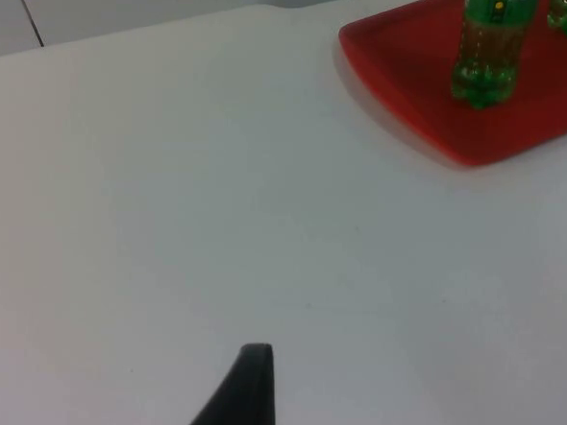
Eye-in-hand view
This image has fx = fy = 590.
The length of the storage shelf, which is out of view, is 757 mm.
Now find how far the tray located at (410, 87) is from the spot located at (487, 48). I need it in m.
0.093m

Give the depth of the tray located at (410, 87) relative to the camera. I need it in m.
0.608m

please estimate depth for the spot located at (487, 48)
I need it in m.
0.535m

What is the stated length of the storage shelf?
757 mm

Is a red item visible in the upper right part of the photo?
Yes, a red item is visible there.

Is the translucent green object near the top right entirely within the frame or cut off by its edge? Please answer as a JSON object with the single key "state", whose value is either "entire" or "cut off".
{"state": "cut off"}

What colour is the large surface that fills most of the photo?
The surface is white.

